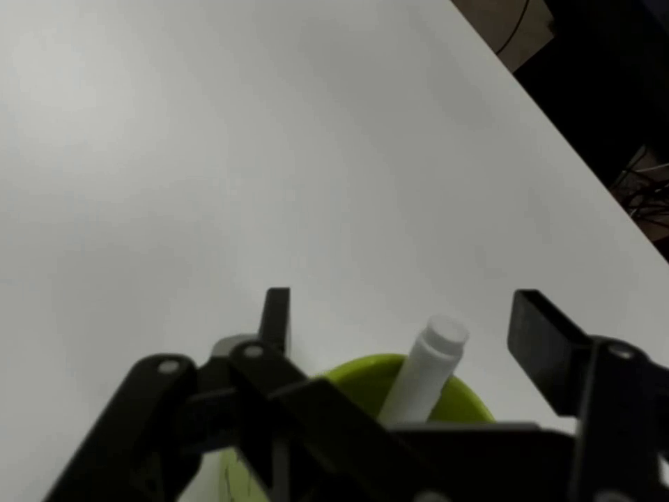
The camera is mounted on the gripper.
The spot at column 318, row 123 and the spot at column 523, row 336 differ in depth, and the closer of them is the spot at column 523, row 336.
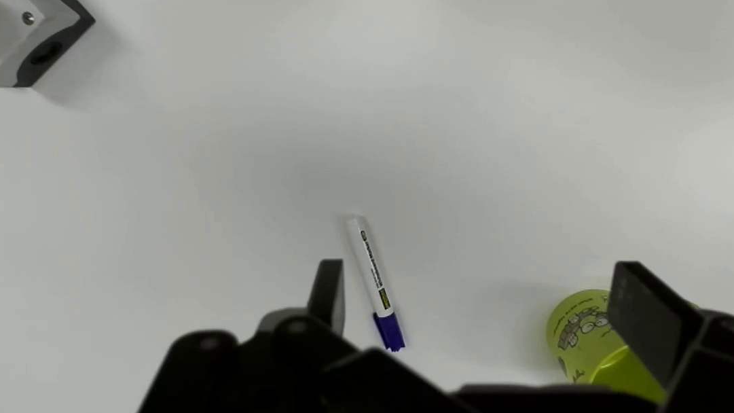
The spot at column 189, row 373 and the spot at column 323, row 145 differ in depth, and the closer of them is the spot at column 189, row 373.
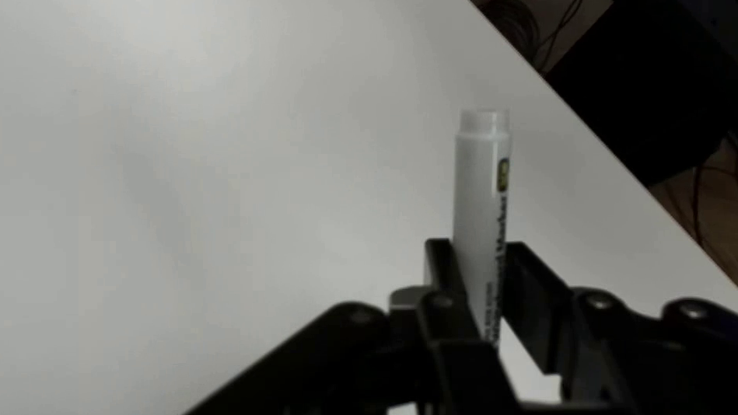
The spot at column 29, row 405 and the spot at column 259, row 36 differ in depth, and the closer of them is the spot at column 29, row 405.
